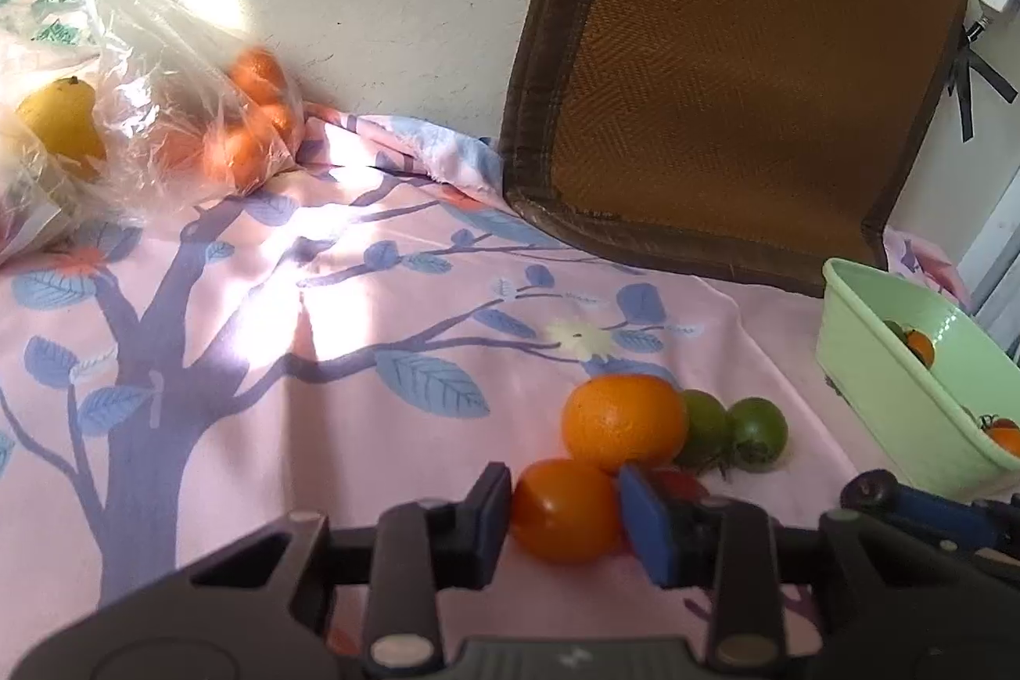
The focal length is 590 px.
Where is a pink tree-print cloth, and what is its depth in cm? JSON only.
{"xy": [248, 351], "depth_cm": 17.1}
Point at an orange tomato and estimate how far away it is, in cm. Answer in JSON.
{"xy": [566, 512], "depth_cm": 14.2}
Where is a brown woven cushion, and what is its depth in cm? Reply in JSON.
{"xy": [733, 46], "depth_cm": 35.9}
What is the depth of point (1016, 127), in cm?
51.8
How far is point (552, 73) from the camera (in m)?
0.345
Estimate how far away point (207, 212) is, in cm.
22.5
